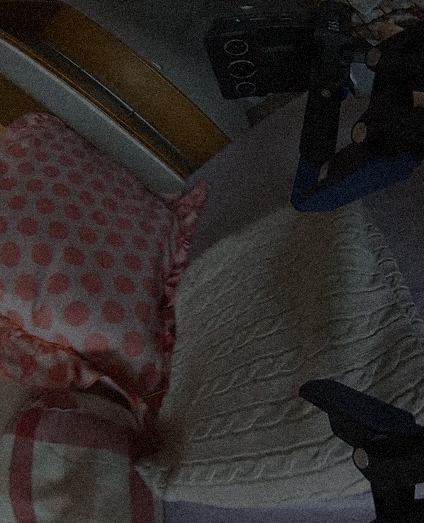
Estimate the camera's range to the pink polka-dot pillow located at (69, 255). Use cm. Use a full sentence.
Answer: From the viewpoint of this photo, the pink polka-dot pillow located at (69, 255) is 31.4 cm away.
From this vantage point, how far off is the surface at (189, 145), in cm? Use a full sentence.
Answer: Seen from the camera, the surface at (189, 145) lies at a depth of 177.8 cm.
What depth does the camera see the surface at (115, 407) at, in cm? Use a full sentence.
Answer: The photo places the surface at (115, 407) at a depth of 24.3 cm.
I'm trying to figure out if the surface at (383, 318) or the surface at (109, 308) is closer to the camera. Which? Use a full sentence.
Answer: Out of the surface at (383, 318) and the surface at (109, 308), closest to the camera is the surface at (383, 318).
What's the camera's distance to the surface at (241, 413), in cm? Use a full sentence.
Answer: The camera's distance to the surface at (241, 413) comes out to 14.8 cm.
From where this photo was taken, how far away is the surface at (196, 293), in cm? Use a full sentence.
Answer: The surface at (196, 293) lies at roughly 27.5 cm from the camera.
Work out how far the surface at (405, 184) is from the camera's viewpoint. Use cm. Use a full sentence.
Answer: The range from the camera to the surface at (405, 184) is 22.2 cm.
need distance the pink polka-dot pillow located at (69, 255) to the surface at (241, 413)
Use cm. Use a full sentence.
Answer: The estimated distance from the surface at (241, 413) to the pink polka-dot pillow located at (69, 255) is 27.1 cm.
